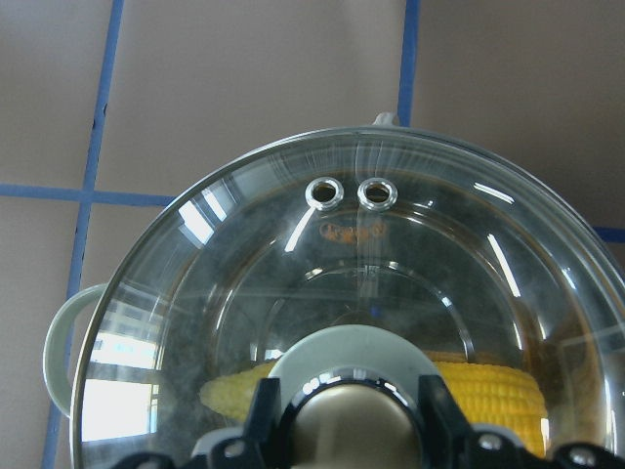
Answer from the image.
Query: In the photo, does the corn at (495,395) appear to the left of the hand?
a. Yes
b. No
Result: b
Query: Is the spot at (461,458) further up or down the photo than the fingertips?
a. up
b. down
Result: b
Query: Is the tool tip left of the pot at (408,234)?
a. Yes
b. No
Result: a
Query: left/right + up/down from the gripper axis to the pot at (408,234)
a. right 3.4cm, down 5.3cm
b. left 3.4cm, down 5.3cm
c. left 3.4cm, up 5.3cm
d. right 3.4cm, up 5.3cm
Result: d
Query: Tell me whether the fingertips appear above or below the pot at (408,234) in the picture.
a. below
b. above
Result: a
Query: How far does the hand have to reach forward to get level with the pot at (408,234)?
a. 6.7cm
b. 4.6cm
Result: a
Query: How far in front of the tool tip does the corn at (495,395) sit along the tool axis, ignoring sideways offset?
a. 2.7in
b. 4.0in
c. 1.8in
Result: c
